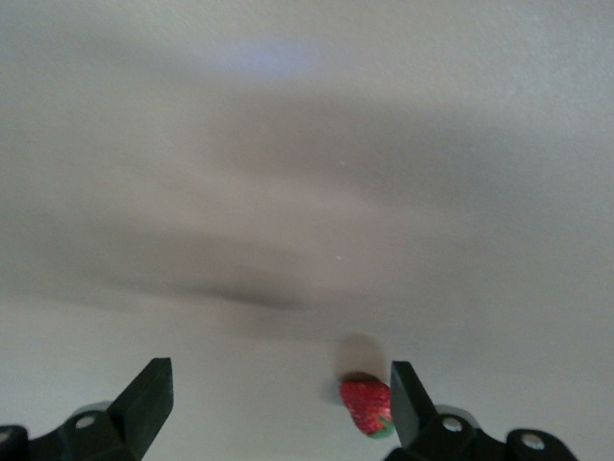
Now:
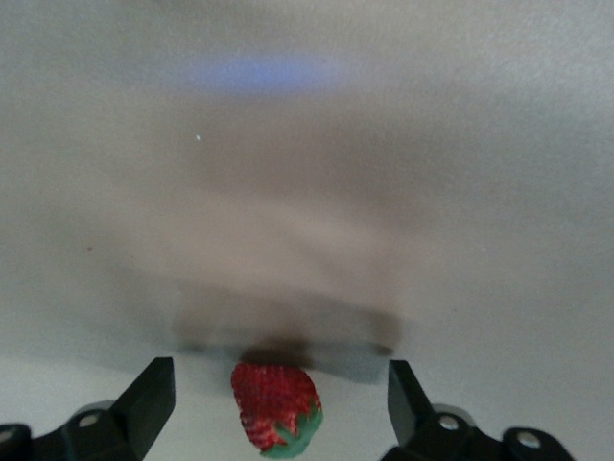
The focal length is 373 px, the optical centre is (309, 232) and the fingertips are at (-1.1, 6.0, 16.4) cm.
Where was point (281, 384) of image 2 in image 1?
[378, 392]
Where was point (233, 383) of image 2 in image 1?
[343, 394]
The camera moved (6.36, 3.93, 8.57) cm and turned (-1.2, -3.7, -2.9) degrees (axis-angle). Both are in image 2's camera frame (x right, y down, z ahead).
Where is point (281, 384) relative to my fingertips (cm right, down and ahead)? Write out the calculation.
In image 1: (378, 392)
Lens distortion: small
Without the rotation = (378, 392) rotated by (1.2, 3.7, 2.9) degrees = (394, 389)
Disparity in x = 394 - 281 = 113 px
Pixels from centre = 394 - 309 = 85 px
Depth = (focal length * move right - pixels from centre * move ahead) / disparity = (373 * 6.36 - 85 * 8.57) / 113 = (2372.28 - 728.45) / 113 = 1643.83 / 113 = 14.5 cm
Right of the camera = (x - centre x) * depth / focal length = (281 - 309) * 14.5 / 373 = -1.1 cm
Down from the camera = (y - centre y) * depth / focal length = (384 - 232) * 14.5 / 373 = 5.9 cm
Offset = (right, down, depth) - fingertips = (-1.1, 5.9, 14.5) - (-1.1, 6.0, 16.4) = (0.0, -0.1, -1.9) cm
Between the fingers? yes
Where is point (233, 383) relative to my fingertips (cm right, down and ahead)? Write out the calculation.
In image 1: (343, 394)
Lens distortion: small
Without the rotation = (343, 394) rotated by (1.2, 3.7, 2.9) degrees = (359, 388)
Disparity in x = 359 - 233 = 126 px
Pixels from centre = 359 - 309 = 50 px
Depth = (focal length * move right - pixels from centre * move ahead) / disparity = (373 * 6.36 - 50 * 8.57) / 126 = (2372.28 - 428.5) / 126 = 1943.78 / 126 = 15.4 cm
Right of the camera = (x - centre x) * depth / focal length = (233 - 309) * 15.4 / 373 = -3.1 cm
Down from the camera = (y - centre y) * depth / focal length = (383 - 232) * 15.4 / 373 = 6.2 cm
Offset = (right, down, depth) - fingertips = (-3.1, 6.2, 15.4) - (-1.1, 6.0, 16.4) = (-2.0, 0.2, -1.0) cm
Between the fingers? maybe
